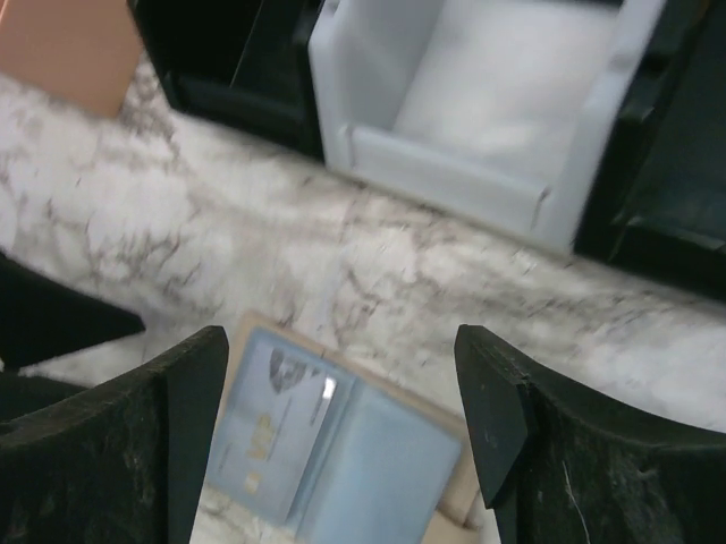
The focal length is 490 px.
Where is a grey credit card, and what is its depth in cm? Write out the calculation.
Position in the image: (281, 393)
Edge pixels: (241, 502), (297, 356)
Size in the image = √((297 − 241)² + (502 − 356)²) = 156 px
Physical size ≈ 9.0 cm
Depth = focal length × physical size / size in the image = 490 × 9.0 / 156 = 28.3 cm
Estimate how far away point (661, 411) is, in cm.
20.4
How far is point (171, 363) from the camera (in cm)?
10.8
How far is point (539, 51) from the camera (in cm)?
23.6
